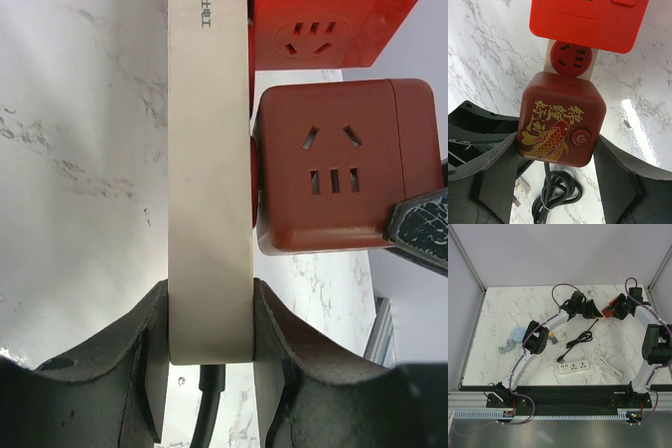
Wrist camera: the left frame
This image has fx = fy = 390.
Not the length, the width: how wide is the dark red cube socket at column 343, row 164?
a: 5.8 cm
b: 9.5 cm
a

